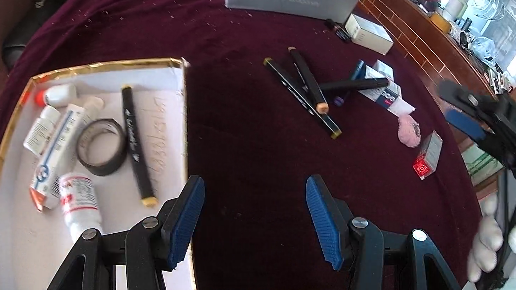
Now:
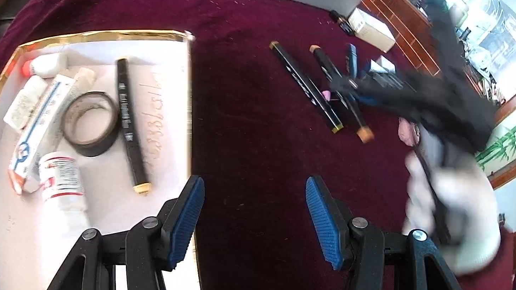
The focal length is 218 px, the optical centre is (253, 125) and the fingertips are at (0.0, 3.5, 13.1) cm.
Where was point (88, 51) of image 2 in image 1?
[95, 81]
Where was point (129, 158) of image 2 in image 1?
[136, 175]
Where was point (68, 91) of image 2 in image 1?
[80, 119]
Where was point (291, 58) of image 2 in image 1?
[286, 72]
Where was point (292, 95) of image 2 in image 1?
[289, 108]
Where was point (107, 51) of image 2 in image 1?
[112, 80]
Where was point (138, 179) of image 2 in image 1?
[145, 194]
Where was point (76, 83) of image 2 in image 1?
[86, 111]
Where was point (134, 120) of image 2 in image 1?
[140, 142]
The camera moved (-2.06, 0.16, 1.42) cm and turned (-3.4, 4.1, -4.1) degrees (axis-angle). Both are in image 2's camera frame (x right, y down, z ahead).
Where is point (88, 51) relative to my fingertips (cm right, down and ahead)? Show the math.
In image 1: (95, 81)
Lens distortion: too large to triangulate
Estimated depth ≈ 17.7 cm
Right of the camera ≈ -18.0 cm
Down from the camera ≈ -8.0 cm
Offset = (right, down, depth) - fingertips = (-18.0, -8.0, 17.7) - (0.0, 3.5, 13.1) = (-18.0, -11.5, 4.6) cm
Is that point where the fingertips would close? no
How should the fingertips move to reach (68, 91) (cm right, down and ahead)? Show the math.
In image 1: (80, 119)
Lens distortion: too large to triangulate
Estimated depth ≈ 15.0 cm
Right of the camera ≈ -17.7 cm
Down from the camera ≈ -3.2 cm
Offset = (right, down, depth) - fingertips = (-17.7, -3.2, 15.0) - (0.0, 3.5, 13.1) = (-17.7, -6.7, 1.9) cm
Is that point where the fingertips would close? no
